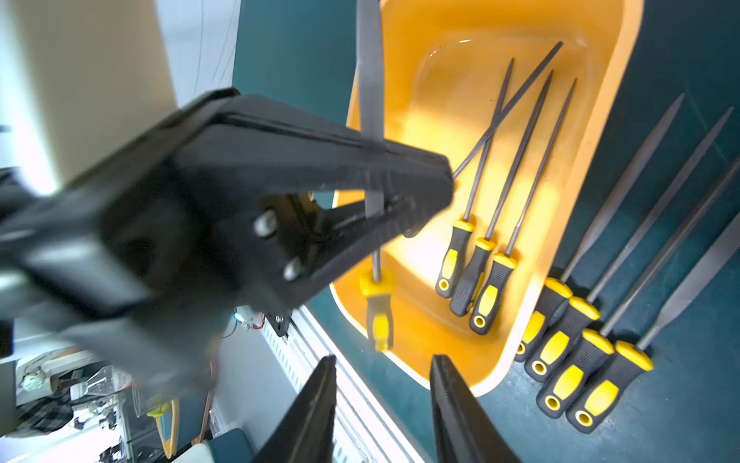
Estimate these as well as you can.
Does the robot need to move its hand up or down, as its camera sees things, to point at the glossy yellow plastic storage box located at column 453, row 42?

Up

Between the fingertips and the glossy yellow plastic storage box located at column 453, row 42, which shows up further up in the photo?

The glossy yellow plastic storage box located at column 453, row 42

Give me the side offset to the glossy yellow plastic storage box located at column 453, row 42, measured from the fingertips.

6.9 centimetres to the right

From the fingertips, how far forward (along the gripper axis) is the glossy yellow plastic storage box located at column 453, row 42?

20.1 centimetres

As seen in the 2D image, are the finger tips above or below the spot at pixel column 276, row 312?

Below

